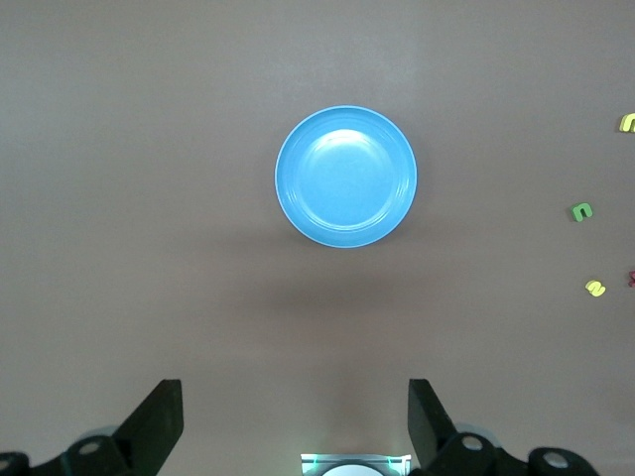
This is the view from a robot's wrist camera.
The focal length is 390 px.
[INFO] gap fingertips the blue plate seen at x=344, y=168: 423mm
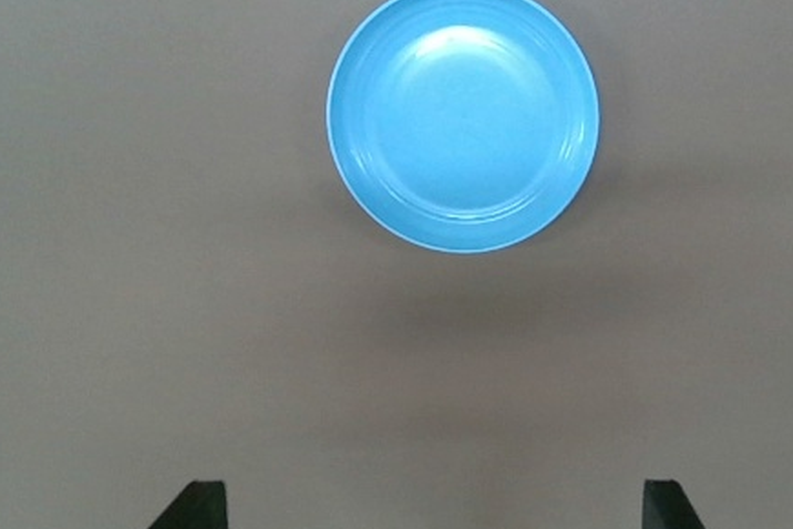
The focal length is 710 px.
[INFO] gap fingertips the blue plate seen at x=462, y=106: 392mm
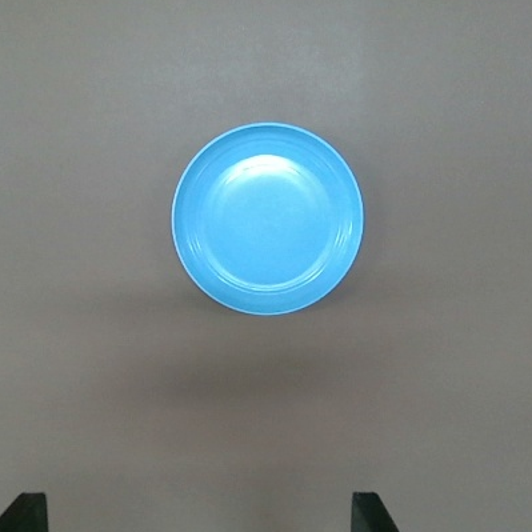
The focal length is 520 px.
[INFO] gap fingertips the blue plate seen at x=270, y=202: 422mm
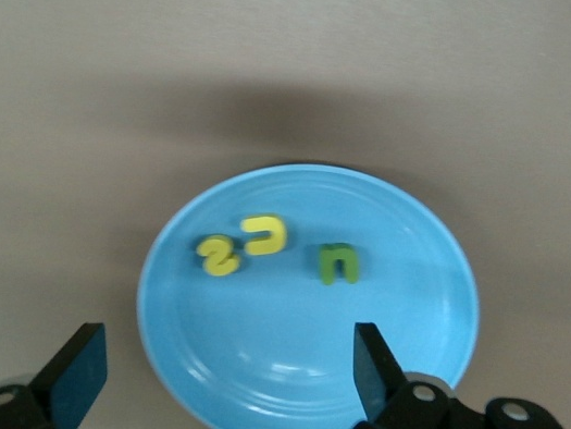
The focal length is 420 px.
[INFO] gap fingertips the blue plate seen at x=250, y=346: 119mm
